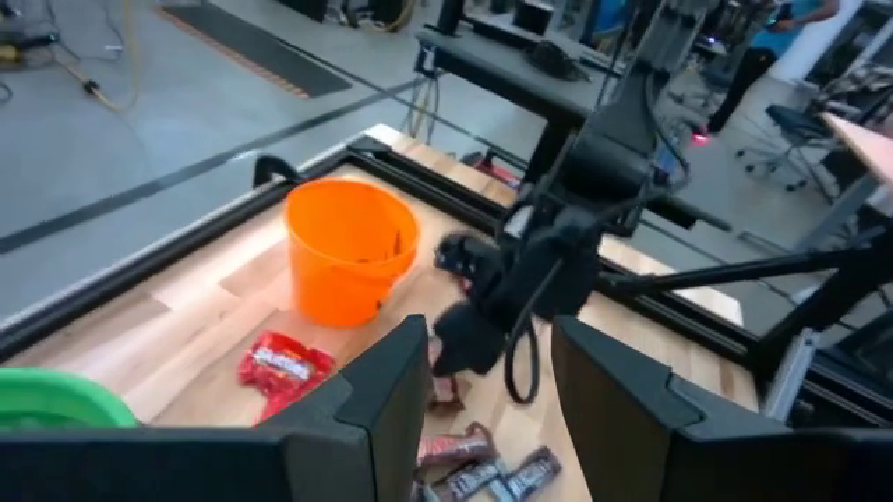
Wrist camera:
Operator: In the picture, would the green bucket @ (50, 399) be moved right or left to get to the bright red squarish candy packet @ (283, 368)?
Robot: right
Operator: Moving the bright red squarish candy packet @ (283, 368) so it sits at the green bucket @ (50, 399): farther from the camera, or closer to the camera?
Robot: closer
